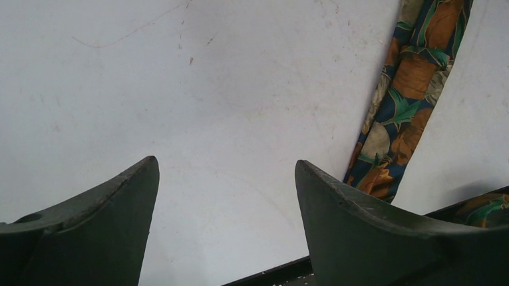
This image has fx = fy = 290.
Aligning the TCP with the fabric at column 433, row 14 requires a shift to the right.
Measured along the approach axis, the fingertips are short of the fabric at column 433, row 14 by 19 cm.
